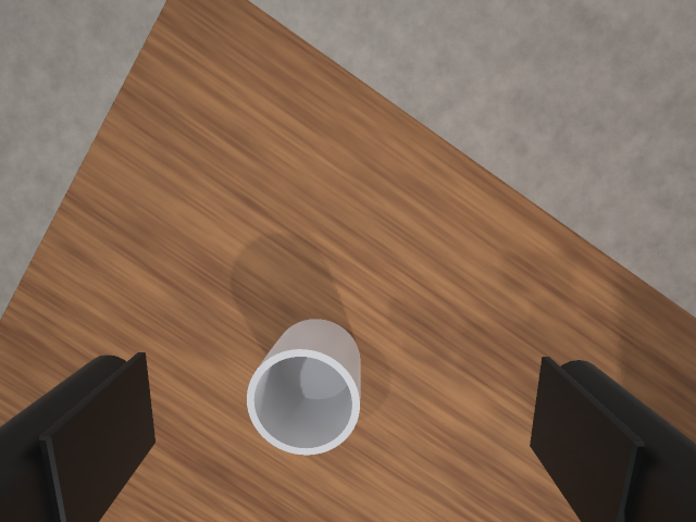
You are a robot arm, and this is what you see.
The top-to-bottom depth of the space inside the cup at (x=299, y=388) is 59 millimeters.
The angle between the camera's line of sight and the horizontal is 80 degrees.
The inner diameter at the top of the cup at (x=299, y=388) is 64 millimeters.
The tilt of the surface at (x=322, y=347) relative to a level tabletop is 90 degrees.
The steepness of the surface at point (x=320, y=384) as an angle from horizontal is 0 degrees.
